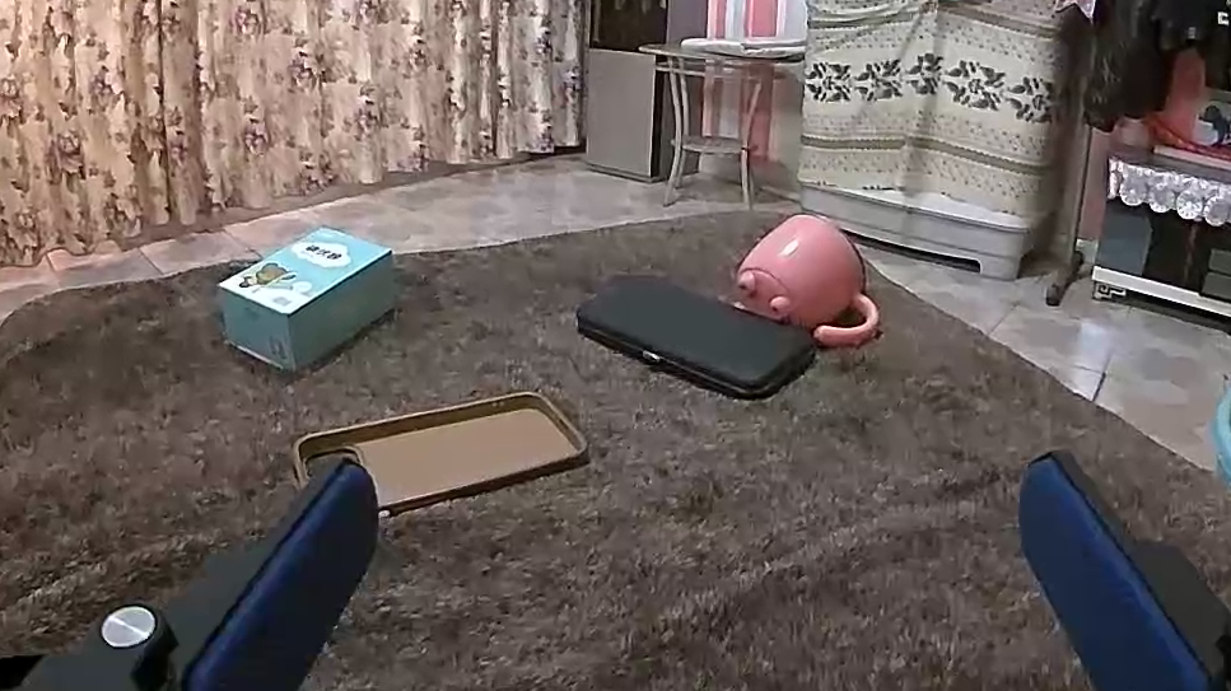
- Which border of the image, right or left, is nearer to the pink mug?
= right
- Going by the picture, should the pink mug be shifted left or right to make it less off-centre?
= left
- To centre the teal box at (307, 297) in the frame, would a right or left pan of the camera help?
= left
